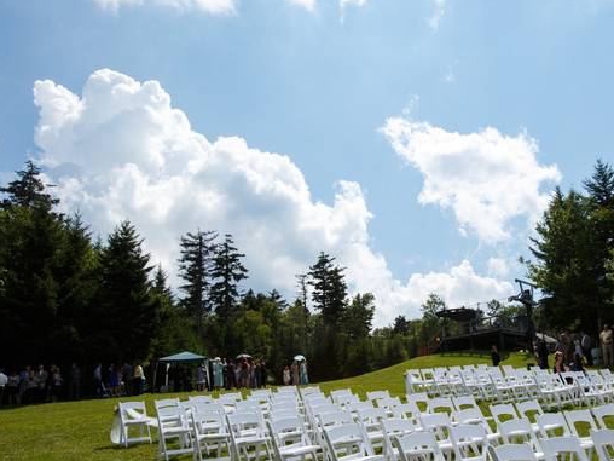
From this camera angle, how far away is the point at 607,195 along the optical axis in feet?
119

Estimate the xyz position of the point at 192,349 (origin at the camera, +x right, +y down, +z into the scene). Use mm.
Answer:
(-7256, 7893, 39478)

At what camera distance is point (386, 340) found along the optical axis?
168 feet

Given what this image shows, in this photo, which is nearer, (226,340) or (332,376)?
(332,376)

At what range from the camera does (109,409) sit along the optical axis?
18.0m

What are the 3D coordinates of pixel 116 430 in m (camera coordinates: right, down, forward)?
(-3.55, 3.84, 11.60)

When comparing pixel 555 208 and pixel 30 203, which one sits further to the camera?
pixel 30 203

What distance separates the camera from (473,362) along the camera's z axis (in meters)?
28.7

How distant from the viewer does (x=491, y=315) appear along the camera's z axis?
3447cm

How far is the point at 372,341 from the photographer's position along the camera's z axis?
155 feet

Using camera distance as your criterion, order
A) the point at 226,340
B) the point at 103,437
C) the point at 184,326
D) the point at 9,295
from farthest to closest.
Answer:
the point at 226,340
the point at 184,326
the point at 9,295
the point at 103,437

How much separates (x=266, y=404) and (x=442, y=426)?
4752mm

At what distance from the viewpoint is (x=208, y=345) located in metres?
49.9

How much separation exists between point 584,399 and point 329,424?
25.8 ft

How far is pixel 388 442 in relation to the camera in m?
6.46

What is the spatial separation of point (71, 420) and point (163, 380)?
19.6 metres

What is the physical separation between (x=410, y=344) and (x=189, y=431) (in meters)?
45.2

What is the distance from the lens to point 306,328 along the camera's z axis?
60652mm

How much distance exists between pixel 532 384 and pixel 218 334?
38027 millimetres

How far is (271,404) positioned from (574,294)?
23.4m

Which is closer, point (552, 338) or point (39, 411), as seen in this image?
point (39, 411)

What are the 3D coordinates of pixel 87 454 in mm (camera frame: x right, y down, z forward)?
(-3725, 3914, 10605)

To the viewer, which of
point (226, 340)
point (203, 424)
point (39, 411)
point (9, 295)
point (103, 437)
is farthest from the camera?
point (226, 340)
